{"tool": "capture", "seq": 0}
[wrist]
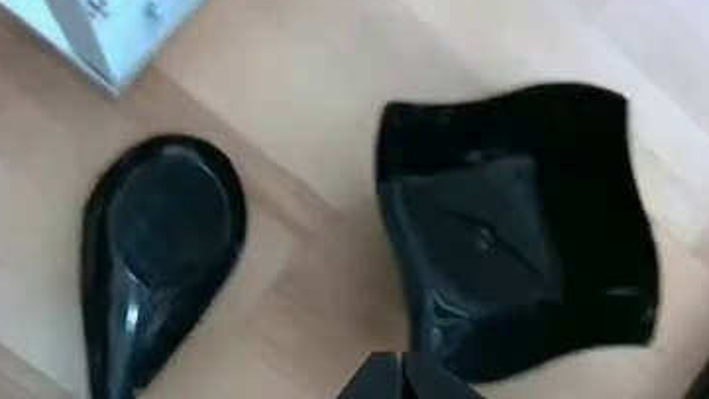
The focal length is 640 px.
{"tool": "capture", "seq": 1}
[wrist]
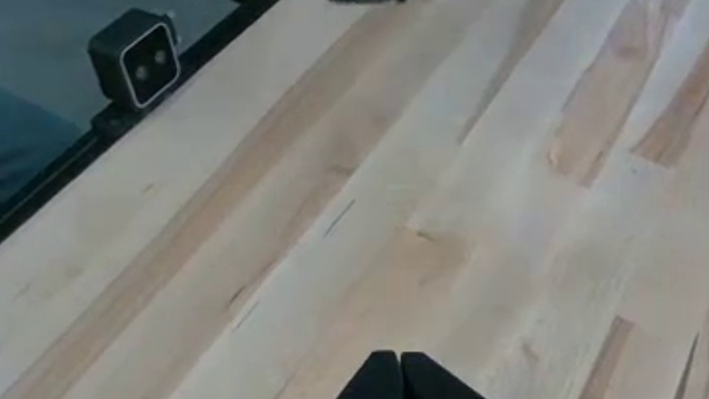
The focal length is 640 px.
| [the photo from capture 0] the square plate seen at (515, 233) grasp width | 8.3 centimeters |
